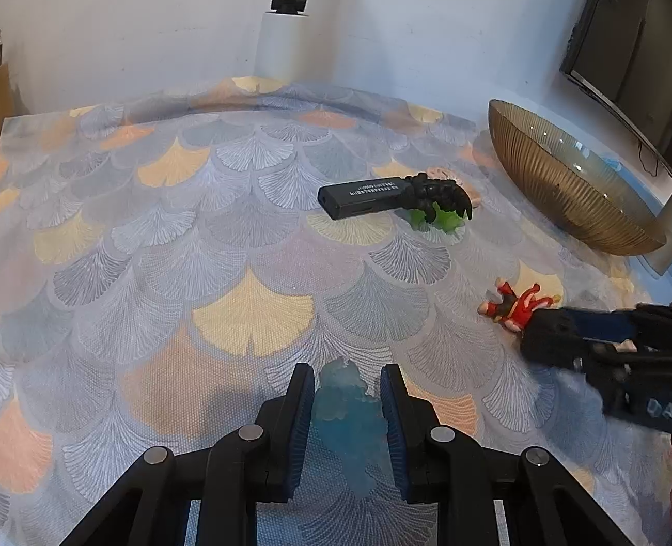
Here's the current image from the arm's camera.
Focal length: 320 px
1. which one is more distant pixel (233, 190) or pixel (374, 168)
pixel (374, 168)
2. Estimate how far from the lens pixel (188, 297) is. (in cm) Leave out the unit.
14.1
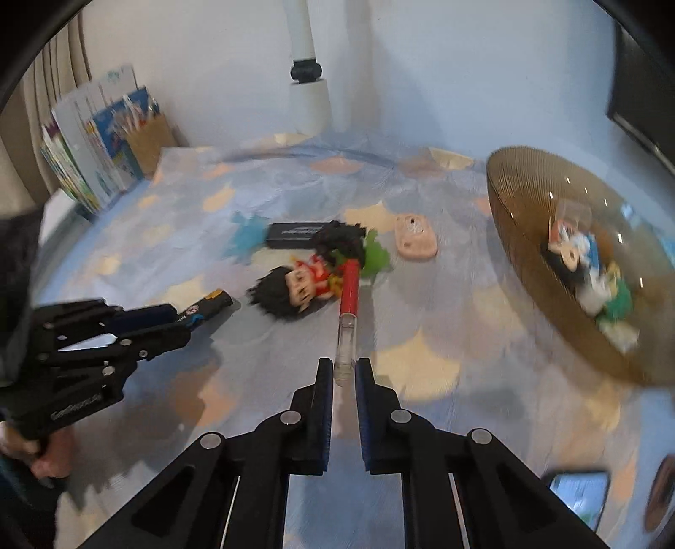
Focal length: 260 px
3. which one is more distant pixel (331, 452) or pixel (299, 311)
pixel (299, 311)
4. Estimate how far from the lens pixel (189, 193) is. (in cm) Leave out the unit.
30.8
